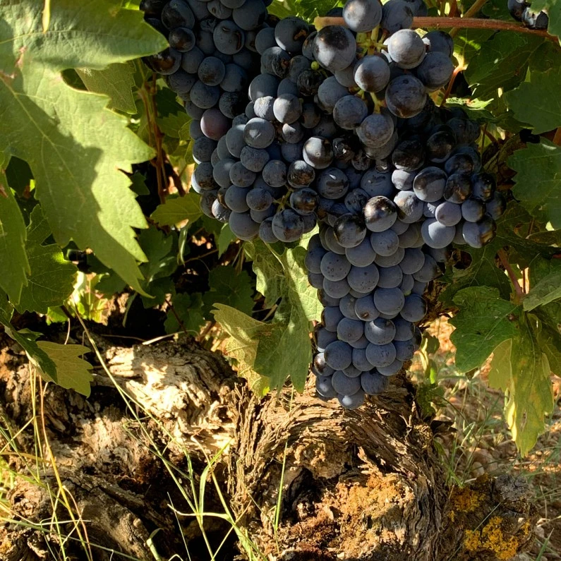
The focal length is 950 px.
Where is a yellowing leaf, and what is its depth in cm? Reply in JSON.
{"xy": [69, 365], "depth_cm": 51.5}
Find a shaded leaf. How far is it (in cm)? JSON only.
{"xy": [45, 269], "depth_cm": 49.7}
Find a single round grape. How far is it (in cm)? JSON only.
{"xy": [334, 47], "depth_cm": 33.7}
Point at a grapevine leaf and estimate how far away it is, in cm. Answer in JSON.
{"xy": [523, 384], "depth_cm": 42.8}
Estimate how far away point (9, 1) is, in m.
0.35
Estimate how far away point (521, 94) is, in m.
0.39
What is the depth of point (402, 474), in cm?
49.1
